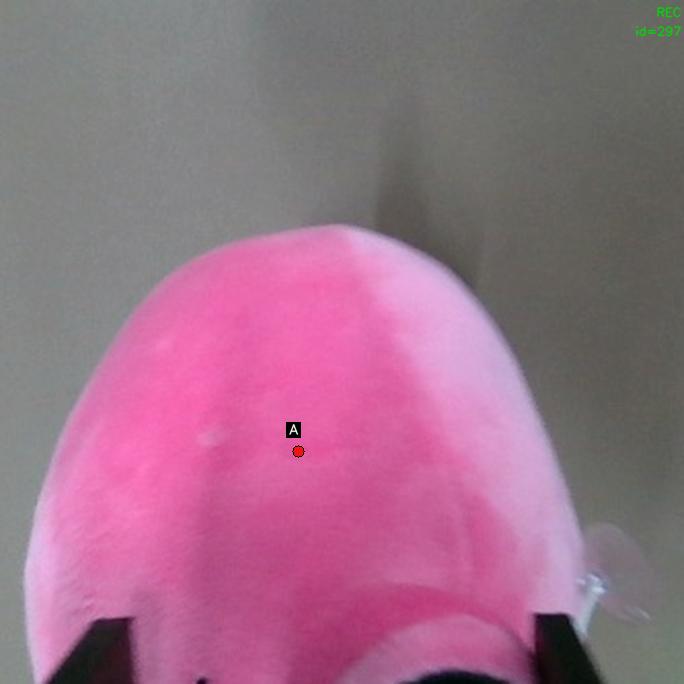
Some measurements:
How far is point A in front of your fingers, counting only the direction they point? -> about 0.5 cm
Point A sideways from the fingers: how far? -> left 0.6 cm
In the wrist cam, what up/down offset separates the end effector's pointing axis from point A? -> up 3.9 cm
